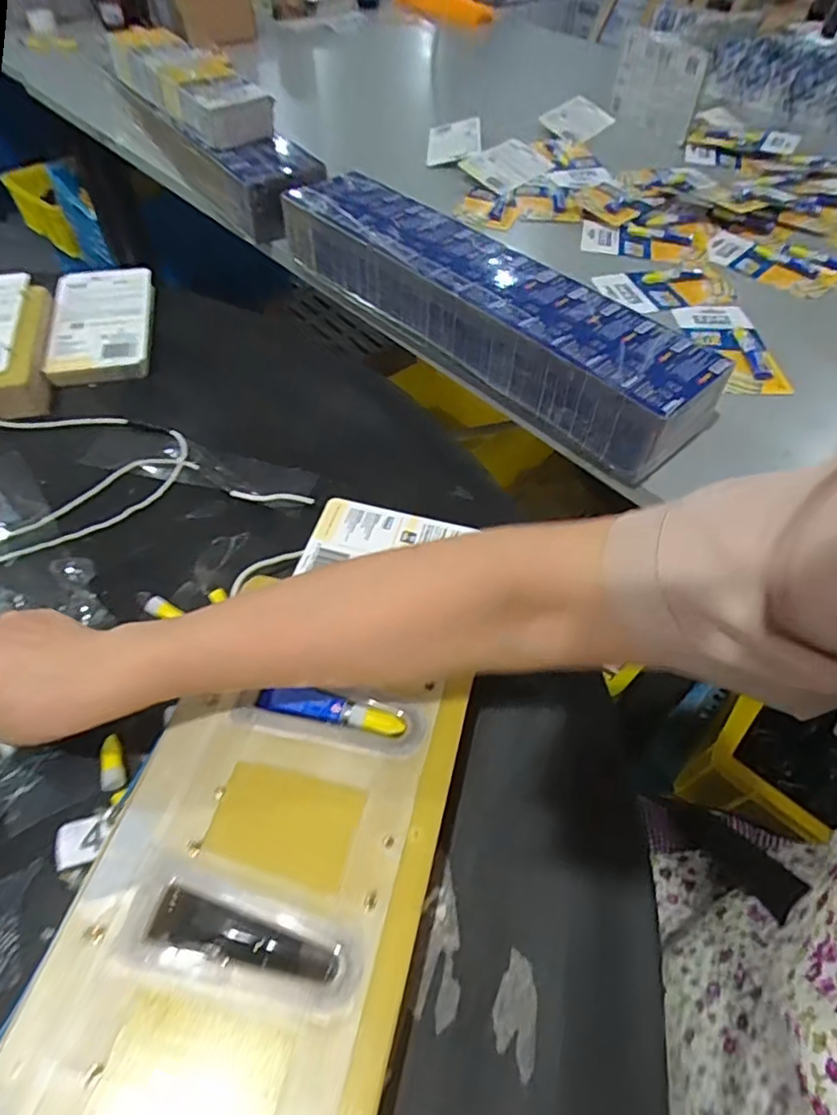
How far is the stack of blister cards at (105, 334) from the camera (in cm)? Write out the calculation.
Edge pixels: (96, 271), (96, 384)
True span ≈ 12.0 cm
Span in pixels = 384 - 271 = 113 px
Focal length ≈ 590 px
Depth = focal length · true span / span in pixels = 590 · 12.0 / 113 = 62.7 cm
